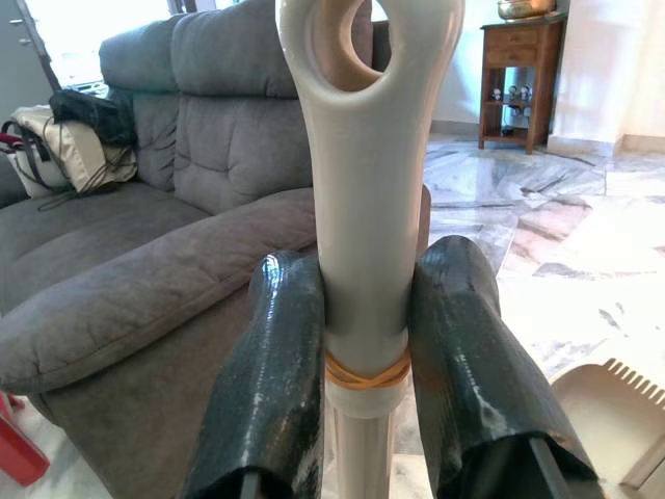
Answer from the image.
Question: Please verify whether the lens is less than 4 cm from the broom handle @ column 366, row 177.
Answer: no

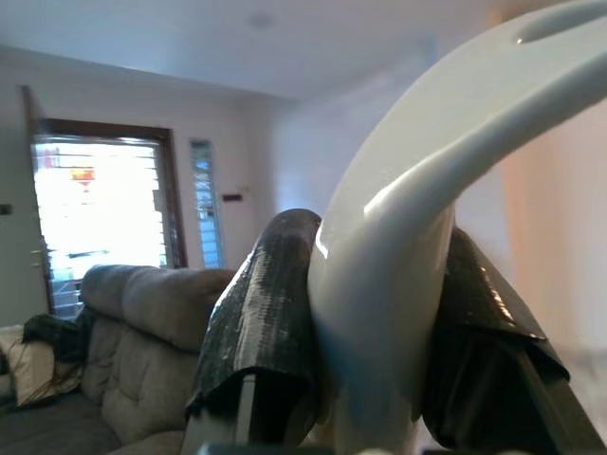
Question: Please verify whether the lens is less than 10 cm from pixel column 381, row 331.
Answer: yes

